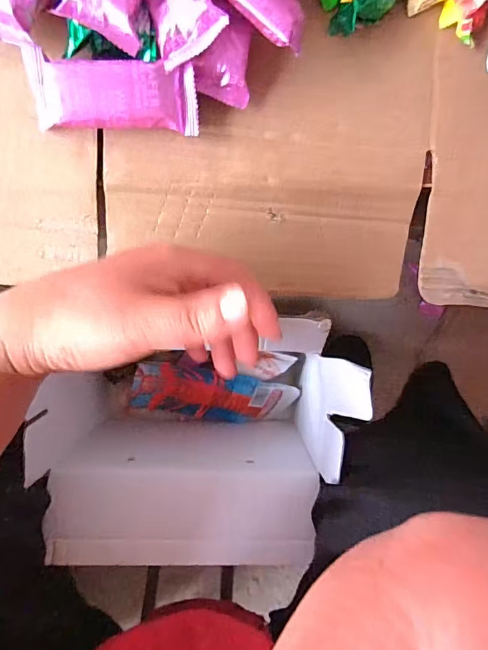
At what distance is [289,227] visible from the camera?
0.31m

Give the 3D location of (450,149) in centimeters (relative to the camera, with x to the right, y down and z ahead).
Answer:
(14.7, -12.6, 29.7)

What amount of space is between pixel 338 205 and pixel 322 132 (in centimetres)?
5.1

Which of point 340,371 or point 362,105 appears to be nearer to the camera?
point 362,105

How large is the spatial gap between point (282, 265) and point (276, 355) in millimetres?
215

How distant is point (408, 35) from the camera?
28.8 cm

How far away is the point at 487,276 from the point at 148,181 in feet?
0.85

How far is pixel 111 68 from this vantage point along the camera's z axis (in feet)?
0.80

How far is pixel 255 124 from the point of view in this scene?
0.937ft

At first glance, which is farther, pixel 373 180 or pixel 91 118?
pixel 373 180

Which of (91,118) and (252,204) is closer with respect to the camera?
(91,118)

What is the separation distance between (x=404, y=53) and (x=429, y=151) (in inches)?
2.73

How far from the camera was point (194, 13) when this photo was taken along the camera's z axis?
0.23 meters

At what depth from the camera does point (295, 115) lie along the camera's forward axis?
28.6 centimetres

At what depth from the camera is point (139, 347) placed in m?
0.20

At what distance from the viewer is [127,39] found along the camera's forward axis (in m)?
0.23

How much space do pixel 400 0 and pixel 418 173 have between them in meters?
0.12

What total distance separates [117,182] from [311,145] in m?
0.13

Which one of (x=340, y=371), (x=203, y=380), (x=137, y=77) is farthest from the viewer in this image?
(x=203, y=380)

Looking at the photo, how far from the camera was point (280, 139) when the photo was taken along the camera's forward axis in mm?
287

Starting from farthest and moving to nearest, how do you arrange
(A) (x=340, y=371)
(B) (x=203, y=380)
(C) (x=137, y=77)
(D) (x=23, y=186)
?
1. (B) (x=203, y=380)
2. (A) (x=340, y=371)
3. (D) (x=23, y=186)
4. (C) (x=137, y=77)

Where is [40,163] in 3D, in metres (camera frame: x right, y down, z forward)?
(-0.131, -0.104, 0.276)

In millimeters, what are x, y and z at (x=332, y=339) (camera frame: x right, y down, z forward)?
(153, 24, 740)
